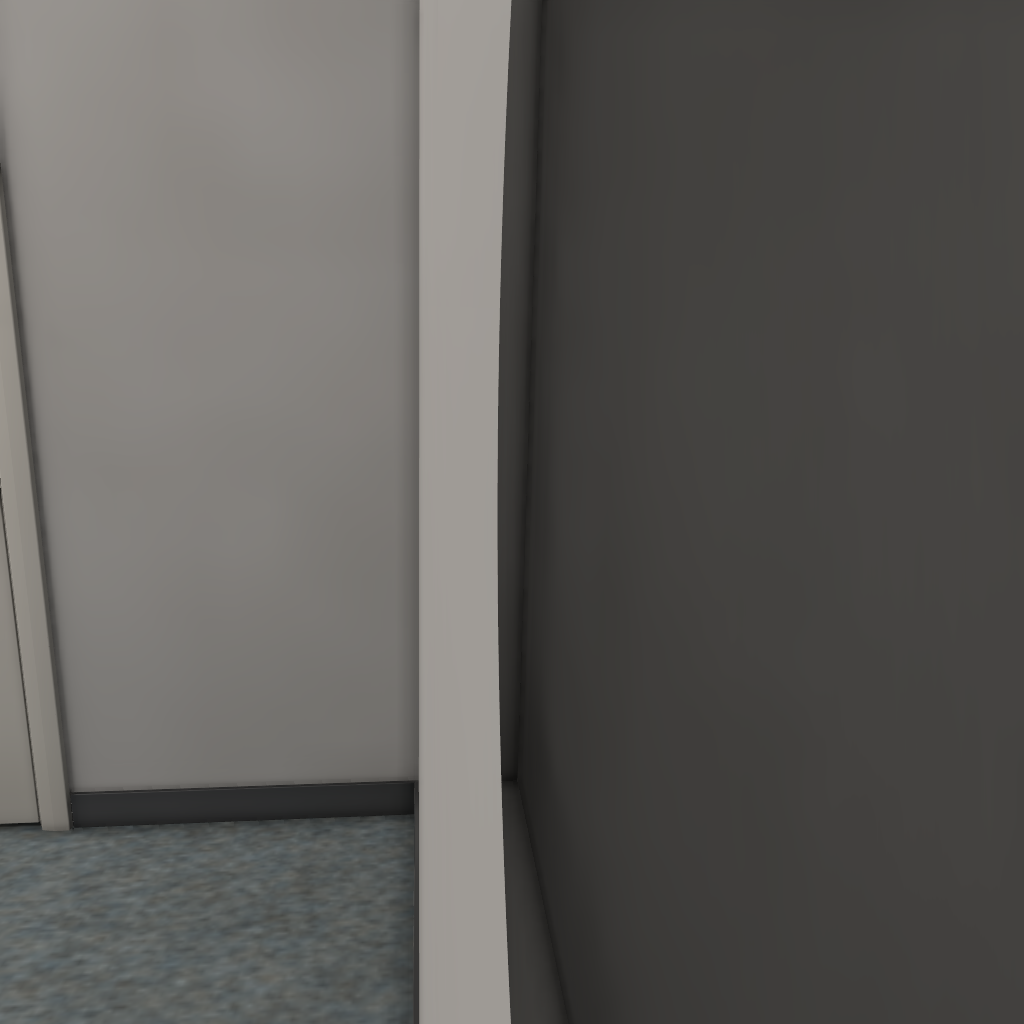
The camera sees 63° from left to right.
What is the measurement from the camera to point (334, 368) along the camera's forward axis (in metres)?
1.411

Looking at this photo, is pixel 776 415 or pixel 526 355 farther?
pixel 526 355

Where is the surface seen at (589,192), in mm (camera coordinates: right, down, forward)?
(94, -388, 1015)

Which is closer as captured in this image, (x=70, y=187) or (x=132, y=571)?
(x=70, y=187)

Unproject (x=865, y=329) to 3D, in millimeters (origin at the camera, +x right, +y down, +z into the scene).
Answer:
(165, -85, 389)

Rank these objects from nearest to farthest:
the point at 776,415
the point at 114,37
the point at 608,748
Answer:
the point at 776,415 < the point at 608,748 < the point at 114,37

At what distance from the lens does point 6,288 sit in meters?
1.314

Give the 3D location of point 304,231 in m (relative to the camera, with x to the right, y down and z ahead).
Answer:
(-0.337, -0.455, 1.354)

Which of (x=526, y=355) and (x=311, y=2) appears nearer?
(x=311, y=2)

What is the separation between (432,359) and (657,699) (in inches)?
25.85

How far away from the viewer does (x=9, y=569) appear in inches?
56.54

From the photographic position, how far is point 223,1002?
1.173 m

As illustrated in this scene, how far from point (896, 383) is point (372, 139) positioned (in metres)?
1.176

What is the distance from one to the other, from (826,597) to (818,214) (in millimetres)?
198

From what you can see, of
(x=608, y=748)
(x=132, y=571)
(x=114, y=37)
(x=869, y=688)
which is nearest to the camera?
(x=869, y=688)

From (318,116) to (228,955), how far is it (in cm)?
129.8

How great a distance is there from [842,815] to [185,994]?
3.710 feet

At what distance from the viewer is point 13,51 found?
1.251 metres

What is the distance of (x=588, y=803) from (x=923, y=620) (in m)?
0.747

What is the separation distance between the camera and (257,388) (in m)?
1.405

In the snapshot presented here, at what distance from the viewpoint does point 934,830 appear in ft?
1.104

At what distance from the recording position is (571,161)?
113.4 cm

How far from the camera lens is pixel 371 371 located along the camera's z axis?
1.418m
